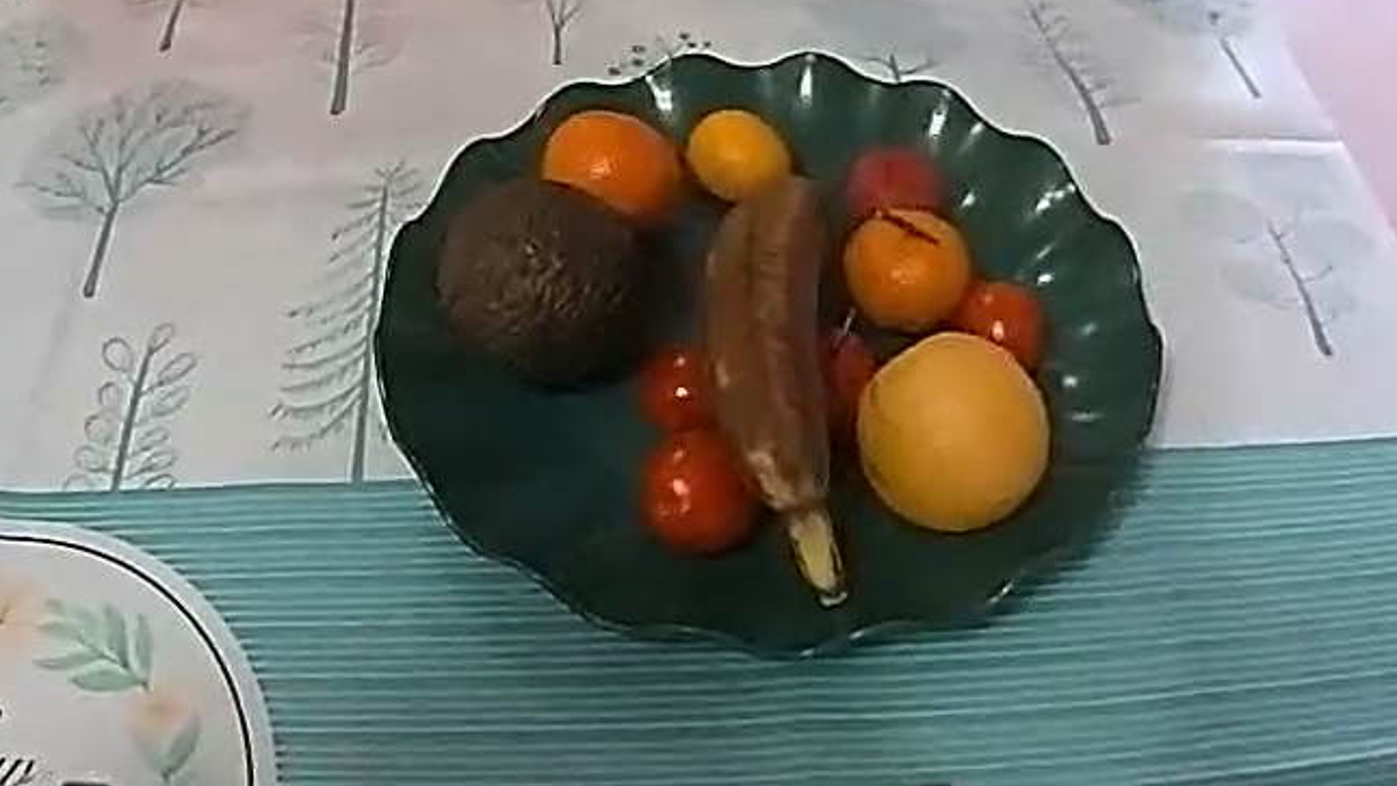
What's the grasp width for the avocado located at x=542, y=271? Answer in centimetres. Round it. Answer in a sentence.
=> The physical width of the avocado located at x=542, y=271 comes out to 6 centimetres.
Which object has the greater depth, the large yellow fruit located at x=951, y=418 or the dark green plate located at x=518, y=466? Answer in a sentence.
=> Comparing the dark green plate located at x=518, y=466 and the large yellow fruit located at x=951, y=418, the more distant object is the dark green plate.
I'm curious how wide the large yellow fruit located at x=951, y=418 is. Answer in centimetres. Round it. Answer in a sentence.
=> For the large yellow fruit located at x=951, y=418, the width is 5 centimetres.
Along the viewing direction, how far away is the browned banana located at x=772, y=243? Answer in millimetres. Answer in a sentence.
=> In camera coordinates, the browned banana located at x=772, y=243 has a depth of 361 millimetres.
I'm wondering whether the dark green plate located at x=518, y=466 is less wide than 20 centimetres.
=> No
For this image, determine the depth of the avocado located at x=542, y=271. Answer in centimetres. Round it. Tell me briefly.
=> The avocado located at x=542, y=271 sits 37 centimetres from the camera.
